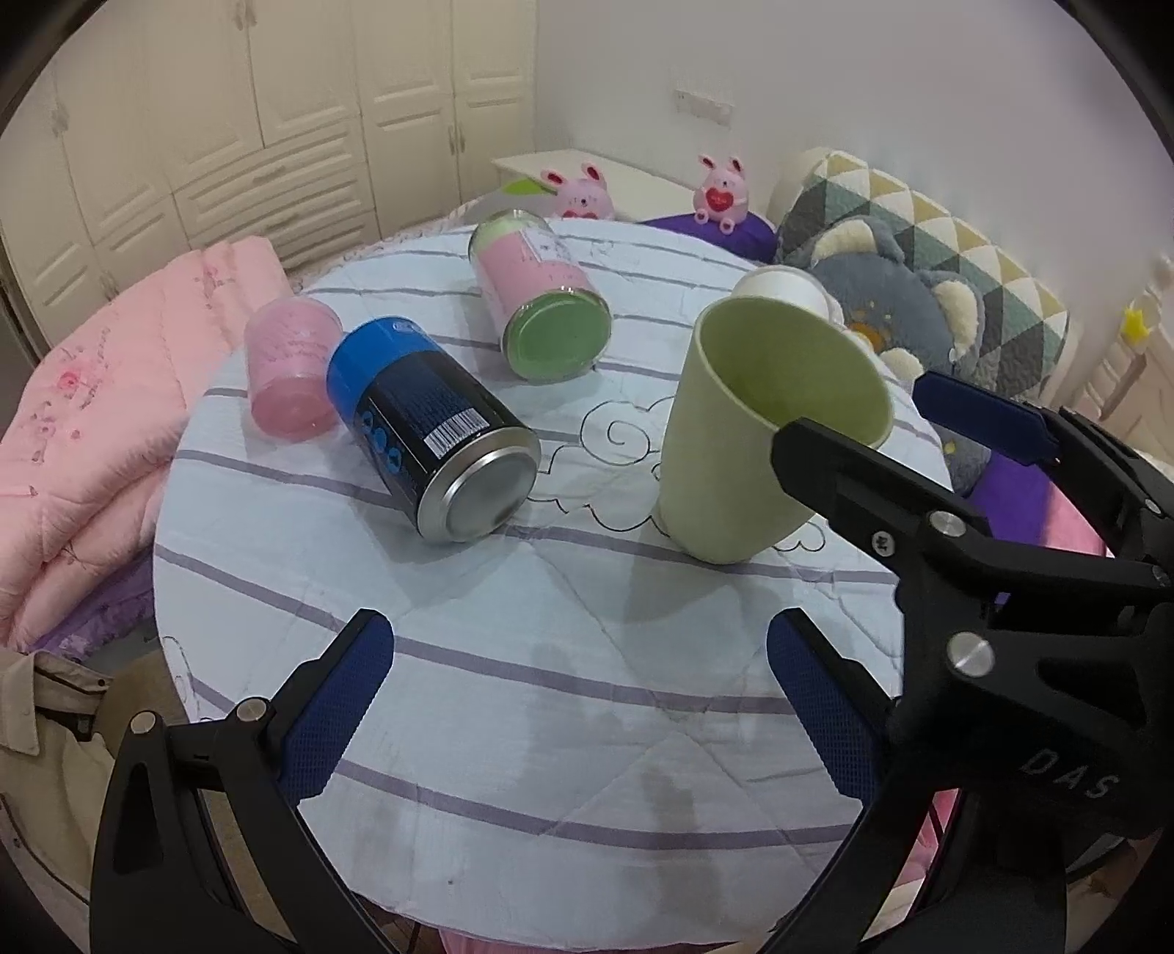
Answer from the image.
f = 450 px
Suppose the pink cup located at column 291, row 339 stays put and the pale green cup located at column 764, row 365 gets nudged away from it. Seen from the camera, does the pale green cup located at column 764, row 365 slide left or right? Right
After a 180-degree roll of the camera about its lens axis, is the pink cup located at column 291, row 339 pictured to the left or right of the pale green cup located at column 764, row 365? Right
